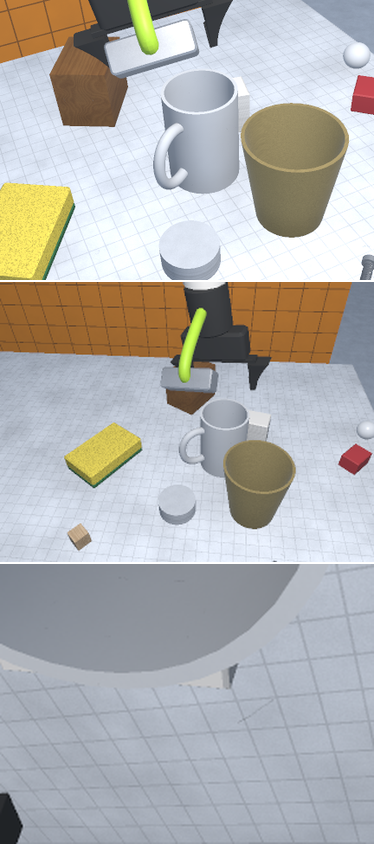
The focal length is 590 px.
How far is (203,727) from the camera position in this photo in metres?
0.232

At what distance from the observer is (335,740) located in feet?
0.715

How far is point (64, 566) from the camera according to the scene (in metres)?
0.103

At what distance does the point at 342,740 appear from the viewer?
0.217 m

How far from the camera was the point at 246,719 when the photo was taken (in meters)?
0.222

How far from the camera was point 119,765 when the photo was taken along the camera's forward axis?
10.34 inches
